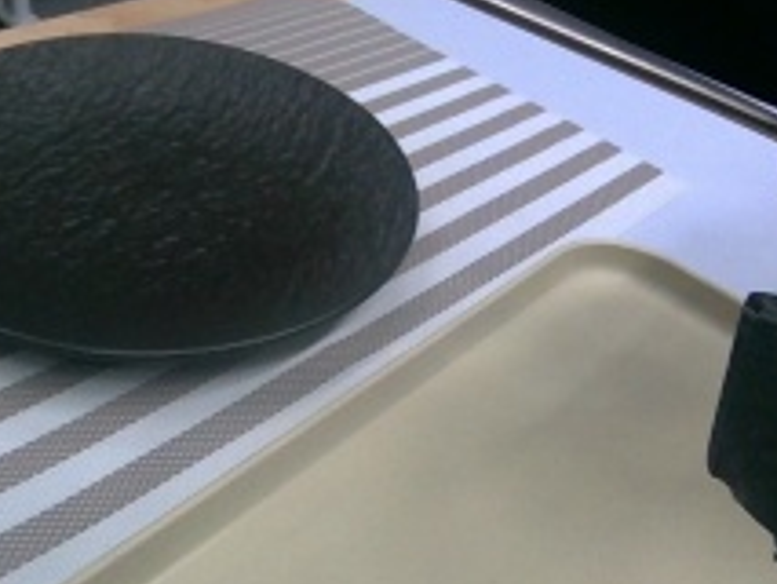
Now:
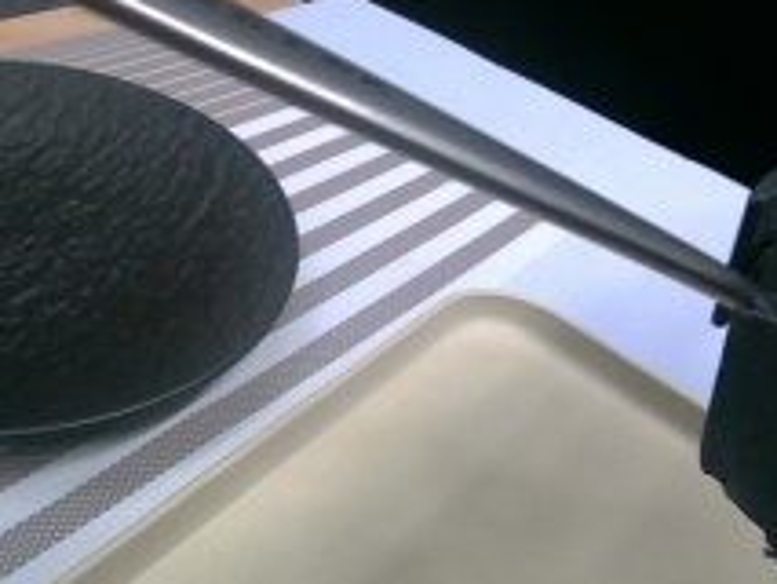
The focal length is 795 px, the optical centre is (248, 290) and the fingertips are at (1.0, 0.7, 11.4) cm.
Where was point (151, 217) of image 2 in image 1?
[275, 173]
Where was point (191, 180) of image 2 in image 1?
[311, 140]
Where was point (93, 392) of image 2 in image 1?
[237, 322]
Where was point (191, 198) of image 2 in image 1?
[312, 156]
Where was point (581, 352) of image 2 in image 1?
[700, 300]
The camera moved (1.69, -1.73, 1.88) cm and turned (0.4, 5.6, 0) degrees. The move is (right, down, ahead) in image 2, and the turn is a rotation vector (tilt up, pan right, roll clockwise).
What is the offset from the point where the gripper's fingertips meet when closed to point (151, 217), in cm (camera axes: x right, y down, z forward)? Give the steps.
Match in image 1: (275, 173)
Lens distortion: small
With the camera's turn undone = (275, 173) rotated by (-0.4, -5.6, 0) degrees = (197, 179)
Parallax in x = 197 - 151 = 46 px
Pixels from centre = 197 - 248 = -51 px
Depth = (focal length * move right - pixels from centre * move ahead) / parallax = (795 * 1.69 - (-51) * 1.88) / 46 = (1343.55 - (-95.88)) / 46 = 1439.43 / 46 = 31.3 cm
Right of the camera = (x - centre x) * depth / focal length = (151 - 248) * 31.3 / 795 = -3.8 cm
Down from the camera = (y - centre y) * depth / focal length = (217 - 290) * 31.3 / 795 = -2.9 cm
From the fingertips = (right, down, depth) - fingertips = (-3.8, -2.9, 31.3) - (1.0, 0.7, 11.4) = (-4.8, -3.6, 19.9) cm
Is that point where the fingertips would close? no
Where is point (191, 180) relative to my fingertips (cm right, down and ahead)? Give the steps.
Match in image 1: (311, 140)
Lens distortion: small
With the camera's turn undone = (311, 140) rotated by (-0.4, -5.6, 0) degrees = (233, 146)
Parallax in x = 233 - 191 = 42 px
Pixels from centre = 233 - 248 = -15 px
Depth = (focal length * move right - pixels from centre * move ahead) / parallax = (795 * 1.69 - (-15) * 1.88) / 42 = (1343.55 - (-28.2)) / 42 = 1371.75 / 42 = 32.7 cm
Right of the camera = (x - centre x) * depth / focal length = (191 - 248) * 32.7 / 795 = -2.3 cm
Down from the camera = (y - centre y) * depth / focal length = (180 - 290) * 32.7 / 795 = -4.5 cm
From the fingertips = (right, down, depth) - fingertips = (-2.3, -4.5, 32.7) - (1.0, 0.7, 11.4) = (-3.3, -5.2, 21.3) cm
Is that point where the fingertips would close? no
